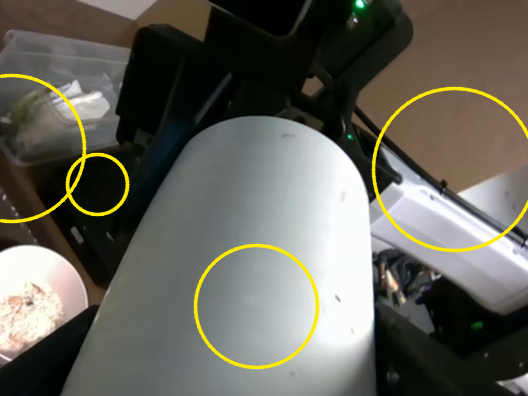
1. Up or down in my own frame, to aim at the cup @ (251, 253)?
Up.
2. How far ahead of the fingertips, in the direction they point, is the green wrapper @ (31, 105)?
About 370 mm.
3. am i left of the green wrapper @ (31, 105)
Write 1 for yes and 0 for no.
0
